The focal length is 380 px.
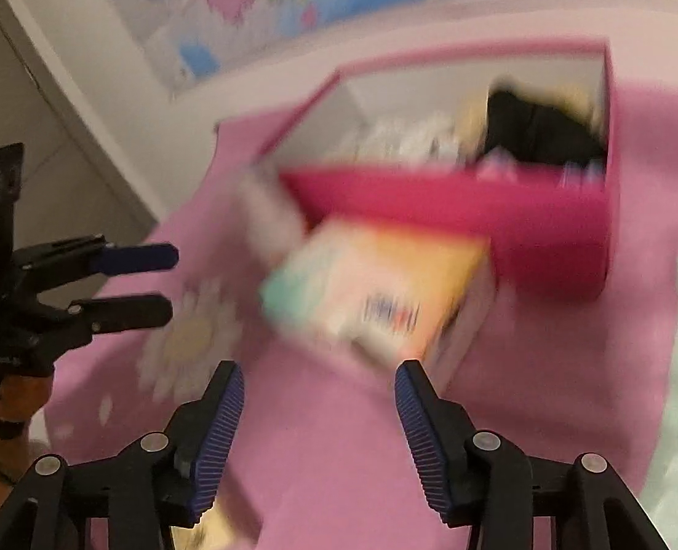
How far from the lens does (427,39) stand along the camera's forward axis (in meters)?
0.34

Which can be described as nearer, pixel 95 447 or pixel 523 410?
pixel 523 410

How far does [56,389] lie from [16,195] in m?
0.36

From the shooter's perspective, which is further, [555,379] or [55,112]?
[55,112]

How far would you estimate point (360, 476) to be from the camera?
0.642ft

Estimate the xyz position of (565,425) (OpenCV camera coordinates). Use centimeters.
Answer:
(12.1, 7.9, 16.3)

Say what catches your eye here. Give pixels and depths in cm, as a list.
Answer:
- pastel rainbow-printed rectangular pack (380,295): 20.6 cm

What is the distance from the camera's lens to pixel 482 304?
0.22m

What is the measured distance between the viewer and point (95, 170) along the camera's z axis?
1.23m

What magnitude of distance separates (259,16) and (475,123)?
365mm

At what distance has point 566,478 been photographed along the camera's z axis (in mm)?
64

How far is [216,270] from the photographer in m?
0.41

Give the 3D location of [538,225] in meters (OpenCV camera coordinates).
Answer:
(0.107, -0.026, 0.182)

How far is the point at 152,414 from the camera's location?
0.965 feet

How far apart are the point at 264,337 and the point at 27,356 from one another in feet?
0.64

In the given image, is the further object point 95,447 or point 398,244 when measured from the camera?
point 95,447

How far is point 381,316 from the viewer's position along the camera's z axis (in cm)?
19.7

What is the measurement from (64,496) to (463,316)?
19.5cm
